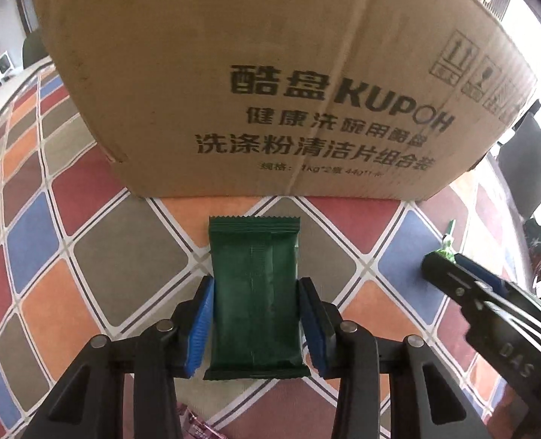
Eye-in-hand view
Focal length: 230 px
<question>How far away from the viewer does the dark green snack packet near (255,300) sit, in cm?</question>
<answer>Approx. 10.9 cm.</answer>
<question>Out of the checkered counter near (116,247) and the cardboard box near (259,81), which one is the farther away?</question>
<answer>The checkered counter.</answer>
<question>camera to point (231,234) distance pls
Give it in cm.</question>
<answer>Approx. 12.7 cm.</answer>
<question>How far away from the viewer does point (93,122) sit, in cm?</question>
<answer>Approx. 6.9 cm.</answer>
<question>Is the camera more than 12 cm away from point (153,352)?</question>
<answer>Nope.</answer>
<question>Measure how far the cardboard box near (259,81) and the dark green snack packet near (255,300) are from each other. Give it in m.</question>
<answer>Approx. 0.095 m.</answer>
